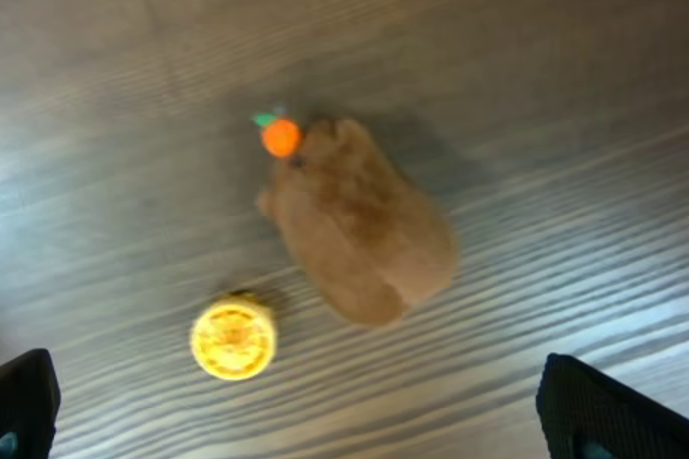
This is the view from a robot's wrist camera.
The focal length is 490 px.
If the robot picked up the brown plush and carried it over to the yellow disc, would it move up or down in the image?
down
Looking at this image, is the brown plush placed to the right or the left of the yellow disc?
right
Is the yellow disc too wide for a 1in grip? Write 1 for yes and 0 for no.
1
